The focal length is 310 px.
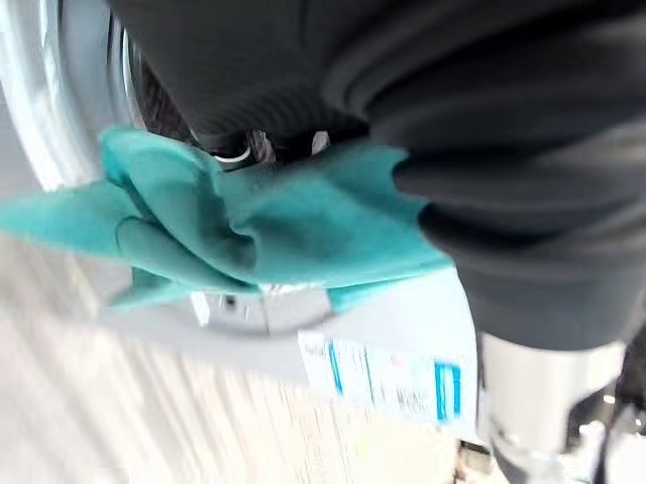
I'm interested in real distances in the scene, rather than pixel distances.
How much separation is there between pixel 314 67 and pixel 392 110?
0.017m

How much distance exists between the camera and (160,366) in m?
0.652

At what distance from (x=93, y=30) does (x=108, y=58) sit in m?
0.024

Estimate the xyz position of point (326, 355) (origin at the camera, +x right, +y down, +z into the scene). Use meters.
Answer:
(-0.002, 0.084, 0.277)

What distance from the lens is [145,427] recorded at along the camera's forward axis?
631mm

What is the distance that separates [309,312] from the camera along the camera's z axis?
26.4 centimetres

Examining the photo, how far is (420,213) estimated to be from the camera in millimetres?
80

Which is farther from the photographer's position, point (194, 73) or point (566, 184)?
point (194, 73)

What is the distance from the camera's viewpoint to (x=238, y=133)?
96mm

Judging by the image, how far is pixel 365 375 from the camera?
0.880ft

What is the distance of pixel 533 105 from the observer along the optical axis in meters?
0.046

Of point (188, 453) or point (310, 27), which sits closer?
point (310, 27)

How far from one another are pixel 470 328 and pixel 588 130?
7.10 inches

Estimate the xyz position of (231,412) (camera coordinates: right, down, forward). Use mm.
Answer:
(-257, 402, 833)

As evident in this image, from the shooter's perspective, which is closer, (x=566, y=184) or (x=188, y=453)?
(x=566, y=184)

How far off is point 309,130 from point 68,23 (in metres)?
0.323

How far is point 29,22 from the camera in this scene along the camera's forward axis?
0.256 metres
